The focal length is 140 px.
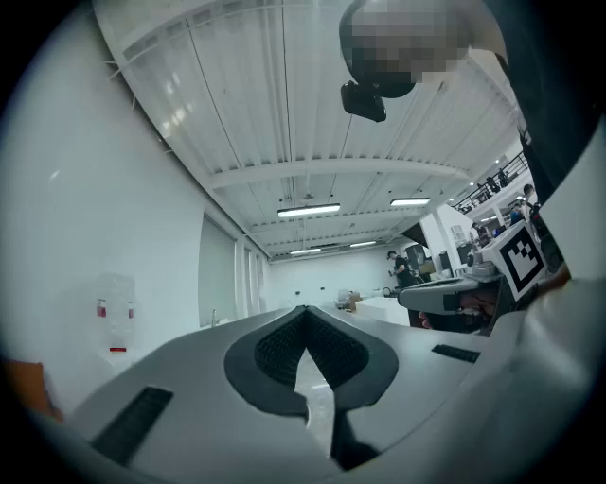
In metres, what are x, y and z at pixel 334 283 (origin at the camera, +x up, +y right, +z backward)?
(-1.667, 1.121, -5.143)

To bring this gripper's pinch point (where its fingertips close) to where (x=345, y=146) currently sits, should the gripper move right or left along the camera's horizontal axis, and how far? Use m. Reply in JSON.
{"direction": "right", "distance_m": 0.584}

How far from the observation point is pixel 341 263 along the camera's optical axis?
533.9cm

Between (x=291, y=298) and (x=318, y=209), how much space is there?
143.11 inches

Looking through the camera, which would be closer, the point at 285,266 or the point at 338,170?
the point at 338,170

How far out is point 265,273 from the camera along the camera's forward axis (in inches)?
190.61

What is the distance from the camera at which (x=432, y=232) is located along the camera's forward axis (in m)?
4.194

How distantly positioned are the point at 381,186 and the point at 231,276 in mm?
3991

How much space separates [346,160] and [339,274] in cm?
419.2

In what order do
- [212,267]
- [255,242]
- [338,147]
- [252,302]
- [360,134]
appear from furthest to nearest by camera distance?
[255,242] → [252,302] → [212,267] → [338,147] → [360,134]

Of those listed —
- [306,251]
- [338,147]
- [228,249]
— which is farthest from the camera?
[306,251]

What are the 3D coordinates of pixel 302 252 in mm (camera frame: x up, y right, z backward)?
(-518, -85, -5212)

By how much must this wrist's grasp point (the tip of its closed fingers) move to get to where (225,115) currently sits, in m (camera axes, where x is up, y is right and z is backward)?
(1.422, -0.882, -1.047)

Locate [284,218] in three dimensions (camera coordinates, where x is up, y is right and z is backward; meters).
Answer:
(0.530, -0.534, -3.689)

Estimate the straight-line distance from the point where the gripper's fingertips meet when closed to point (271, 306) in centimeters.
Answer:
547.6

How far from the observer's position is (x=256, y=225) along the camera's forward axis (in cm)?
376.4

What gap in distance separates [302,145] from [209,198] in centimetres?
180.2

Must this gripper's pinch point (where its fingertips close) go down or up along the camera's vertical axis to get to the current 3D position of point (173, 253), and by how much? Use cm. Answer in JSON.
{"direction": "down", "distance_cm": 11.7}

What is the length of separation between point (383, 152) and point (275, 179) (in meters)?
1.891

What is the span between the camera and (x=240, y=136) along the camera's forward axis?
4.756 ft

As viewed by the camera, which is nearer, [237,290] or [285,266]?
[237,290]

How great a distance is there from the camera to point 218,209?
95.94 inches

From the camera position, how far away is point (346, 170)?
2040 mm

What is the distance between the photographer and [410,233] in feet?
17.666

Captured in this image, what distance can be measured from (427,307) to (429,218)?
6.107 metres

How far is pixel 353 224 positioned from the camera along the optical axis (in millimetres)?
4488

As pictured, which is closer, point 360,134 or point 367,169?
point 360,134
